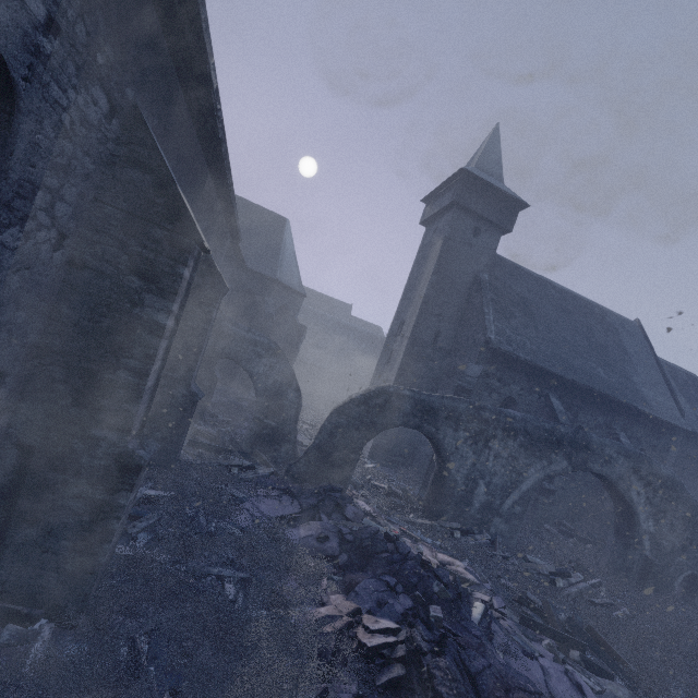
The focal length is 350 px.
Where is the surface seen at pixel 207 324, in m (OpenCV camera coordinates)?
(-3.42, -0.59, 8.45)

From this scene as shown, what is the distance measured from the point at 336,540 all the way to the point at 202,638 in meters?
3.63

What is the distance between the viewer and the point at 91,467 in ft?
13.9

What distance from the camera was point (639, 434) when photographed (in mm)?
18219

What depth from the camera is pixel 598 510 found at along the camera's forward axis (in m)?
16.9

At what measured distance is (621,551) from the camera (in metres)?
12.7

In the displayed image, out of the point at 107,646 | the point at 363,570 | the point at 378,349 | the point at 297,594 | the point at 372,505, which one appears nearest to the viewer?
the point at 107,646

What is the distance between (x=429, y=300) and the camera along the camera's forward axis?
17.8 metres

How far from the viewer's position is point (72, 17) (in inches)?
114

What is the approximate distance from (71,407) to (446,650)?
243 inches

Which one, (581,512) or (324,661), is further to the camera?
(581,512)

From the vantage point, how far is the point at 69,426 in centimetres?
416

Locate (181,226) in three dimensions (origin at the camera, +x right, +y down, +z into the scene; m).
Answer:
(-2.05, -1.50, 4.28)

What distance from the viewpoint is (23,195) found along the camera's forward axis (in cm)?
307

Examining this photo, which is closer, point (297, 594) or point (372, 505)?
point (297, 594)

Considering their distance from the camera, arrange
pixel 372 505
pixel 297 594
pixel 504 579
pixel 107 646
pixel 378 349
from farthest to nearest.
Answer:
pixel 378 349 > pixel 372 505 > pixel 504 579 > pixel 297 594 > pixel 107 646

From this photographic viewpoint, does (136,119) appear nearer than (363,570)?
Yes

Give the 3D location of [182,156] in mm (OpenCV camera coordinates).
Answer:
(-2908, -3365, 6102)

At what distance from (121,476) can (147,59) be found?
5.01m

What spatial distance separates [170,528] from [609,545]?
600 inches

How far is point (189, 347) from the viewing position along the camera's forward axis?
8391 mm

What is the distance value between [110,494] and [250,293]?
60.2 ft

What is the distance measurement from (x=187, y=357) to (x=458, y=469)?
29.0 ft
